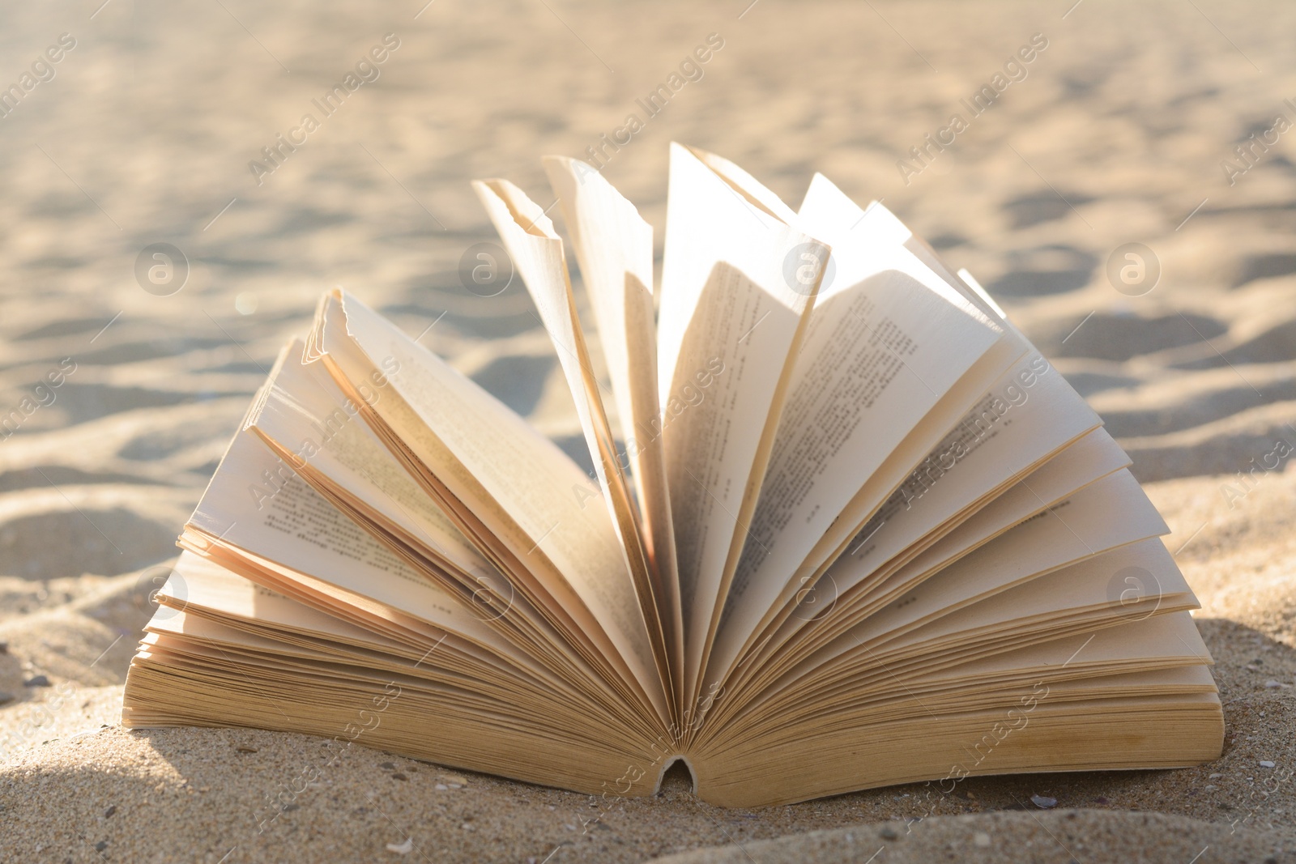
**Depth of the white page located at (719, 369) from the viewer?
A: 4 inches B: 2 inches C: 6 inches D: 11 inches**
D

**What's the distance from my viewpoint to the open book?
A: 22 inches B: 3 inches C: 6 inches D: 11 inches**
D

